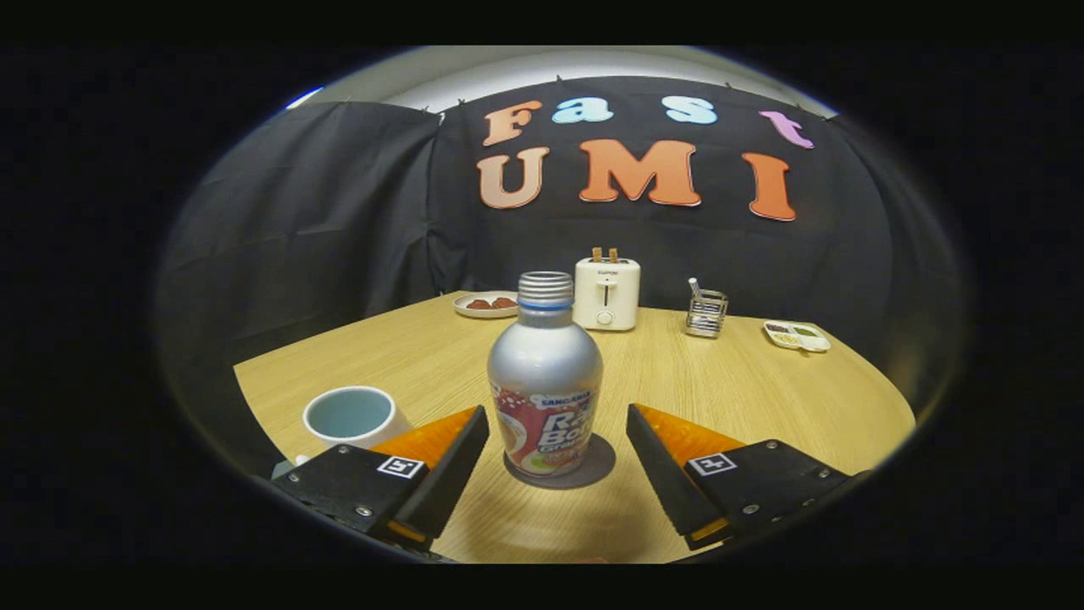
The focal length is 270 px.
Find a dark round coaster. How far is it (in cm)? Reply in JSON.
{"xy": [595, 468], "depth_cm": 20.5}
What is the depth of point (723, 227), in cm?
63.8
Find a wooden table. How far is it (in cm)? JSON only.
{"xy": [745, 390], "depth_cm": 31.2}
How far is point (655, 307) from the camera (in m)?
0.808
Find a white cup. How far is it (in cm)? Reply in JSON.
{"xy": [352, 416], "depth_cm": 15.9}
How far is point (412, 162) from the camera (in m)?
0.965
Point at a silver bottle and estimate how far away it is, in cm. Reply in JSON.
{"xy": [544, 381], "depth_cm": 14.5}
